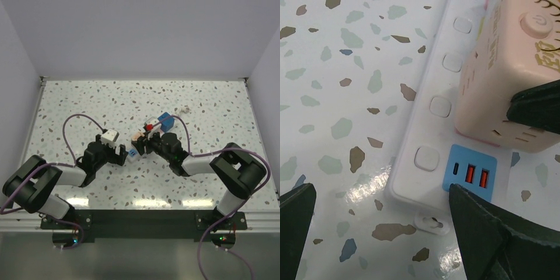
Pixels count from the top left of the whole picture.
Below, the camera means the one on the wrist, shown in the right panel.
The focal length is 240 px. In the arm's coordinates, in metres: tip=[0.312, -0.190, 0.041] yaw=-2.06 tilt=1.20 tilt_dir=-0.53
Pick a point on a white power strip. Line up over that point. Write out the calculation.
White power strip: at (436, 117)
Where the gripper would land: (379, 197)
Offset right in the picture: about 0.039 m
Offset up in the picture: about 0.051 m
Picture right, in the arm's axes = (cos(yaw), sin(yaw)) = (cos(-2.06), sin(-2.06)) = (-0.470, -0.883)
Picture up, in the arm's axes = (-sin(yaw), cos(yaw)) = (0.883, -0.470)
Move = offset right * picture right + offset up * picture up = 0.039 * (-0.470, -0.883) + 0.051 * (0.883, -0.470) = (0.027, -0.058) m
Goal = tip + move = (0.312, -0.190) + (0.027, -0.058) = (0.339, -0.248) m
Length of the move = sqrt(0.027^2 + (-0.058)^2) = 0.064 m
Lined up already (within 0.02 m)? 0.064 >= 0.02, so no
